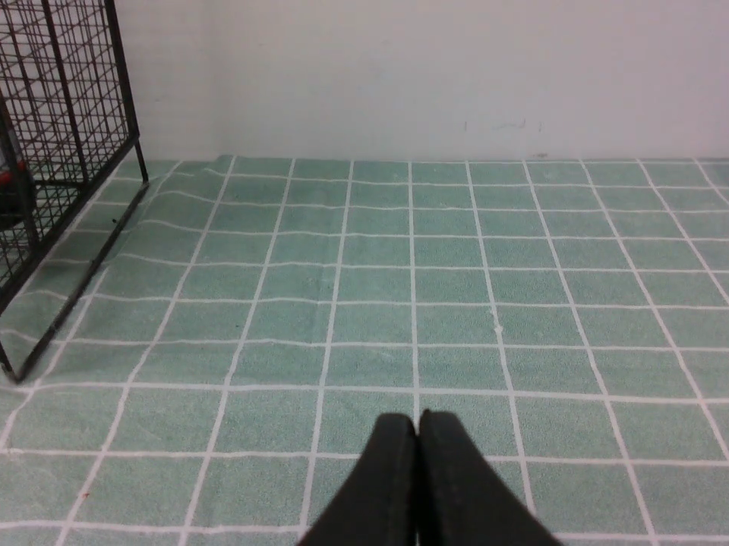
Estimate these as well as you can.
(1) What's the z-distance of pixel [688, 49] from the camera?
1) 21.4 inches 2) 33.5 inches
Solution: 1
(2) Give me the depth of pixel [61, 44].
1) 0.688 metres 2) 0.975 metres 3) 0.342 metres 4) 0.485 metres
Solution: 4
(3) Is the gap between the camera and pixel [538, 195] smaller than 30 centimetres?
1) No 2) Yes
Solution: 1
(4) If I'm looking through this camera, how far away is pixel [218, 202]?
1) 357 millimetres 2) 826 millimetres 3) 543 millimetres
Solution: 3
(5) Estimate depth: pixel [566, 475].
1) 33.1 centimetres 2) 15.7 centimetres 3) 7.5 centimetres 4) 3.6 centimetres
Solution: 1
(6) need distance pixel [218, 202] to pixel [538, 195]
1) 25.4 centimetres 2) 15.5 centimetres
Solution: 1
